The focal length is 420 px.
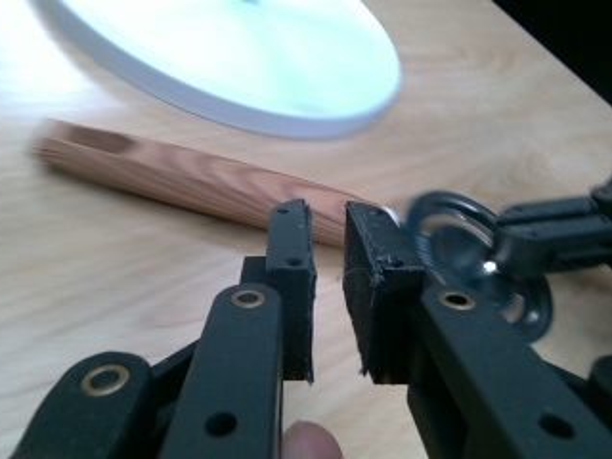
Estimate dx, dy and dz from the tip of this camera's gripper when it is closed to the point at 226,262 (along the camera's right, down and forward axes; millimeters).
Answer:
(-31, 9, 26)

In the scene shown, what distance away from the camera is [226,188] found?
0.14m

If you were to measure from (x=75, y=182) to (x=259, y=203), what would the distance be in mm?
59

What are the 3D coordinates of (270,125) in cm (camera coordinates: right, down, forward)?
(-1.6, -4.5, 18.0)

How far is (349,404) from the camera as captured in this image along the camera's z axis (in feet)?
0.42

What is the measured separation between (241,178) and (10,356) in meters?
0.08

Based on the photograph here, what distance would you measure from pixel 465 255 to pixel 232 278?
0.324 feet

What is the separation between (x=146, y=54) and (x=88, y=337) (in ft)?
0.37

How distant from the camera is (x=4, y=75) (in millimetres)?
141

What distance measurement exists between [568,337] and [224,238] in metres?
0.17

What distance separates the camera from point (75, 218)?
0.12m

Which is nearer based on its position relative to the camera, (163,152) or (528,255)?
(163,152)

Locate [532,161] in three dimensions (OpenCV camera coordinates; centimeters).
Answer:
(15.6, -4.7, 29.4)

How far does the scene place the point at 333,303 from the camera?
14.8 centimetres

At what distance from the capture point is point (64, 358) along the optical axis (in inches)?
3.95

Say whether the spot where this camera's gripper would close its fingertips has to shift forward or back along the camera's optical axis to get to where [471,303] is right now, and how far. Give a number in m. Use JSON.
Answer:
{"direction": "back", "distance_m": 0.053}

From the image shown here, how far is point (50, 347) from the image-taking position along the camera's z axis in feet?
0.33

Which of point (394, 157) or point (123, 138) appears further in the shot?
point (394, 157)

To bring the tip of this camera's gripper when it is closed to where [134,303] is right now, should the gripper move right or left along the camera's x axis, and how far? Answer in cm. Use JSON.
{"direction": "left", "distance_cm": 5.3}

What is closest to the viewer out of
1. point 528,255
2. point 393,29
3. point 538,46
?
point 528,255

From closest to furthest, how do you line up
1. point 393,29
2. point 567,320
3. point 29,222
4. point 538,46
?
point 29,222
point 567,320
point 393,29
point 538,46

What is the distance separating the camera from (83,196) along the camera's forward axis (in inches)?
5.05

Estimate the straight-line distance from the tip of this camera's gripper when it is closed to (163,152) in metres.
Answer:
0.06

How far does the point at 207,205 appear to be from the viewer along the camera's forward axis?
5.40 inches

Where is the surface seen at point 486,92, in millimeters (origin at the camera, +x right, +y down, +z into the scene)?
(142, -108, 333)

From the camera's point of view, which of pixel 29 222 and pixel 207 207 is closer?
pixel 29 222
